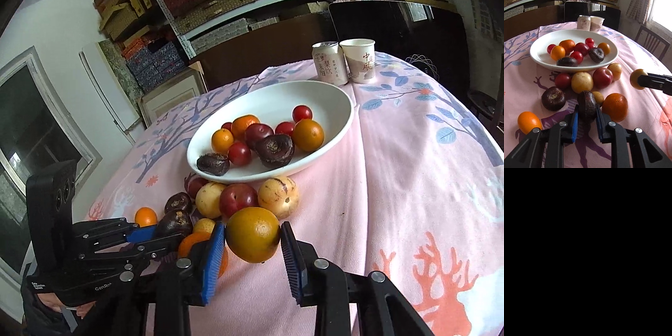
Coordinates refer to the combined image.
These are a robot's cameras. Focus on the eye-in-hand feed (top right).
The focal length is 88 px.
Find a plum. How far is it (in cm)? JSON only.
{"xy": [602, 78], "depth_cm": 15.6}
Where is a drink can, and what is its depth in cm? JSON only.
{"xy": [583, 24], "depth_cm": 32.8}
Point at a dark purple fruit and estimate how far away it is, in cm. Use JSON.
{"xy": [587, 106], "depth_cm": 10.6}
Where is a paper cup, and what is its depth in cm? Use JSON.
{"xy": [596, 25], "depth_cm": 35.1}
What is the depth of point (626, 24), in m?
1.143
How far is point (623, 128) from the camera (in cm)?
6.9
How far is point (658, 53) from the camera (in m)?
0.612
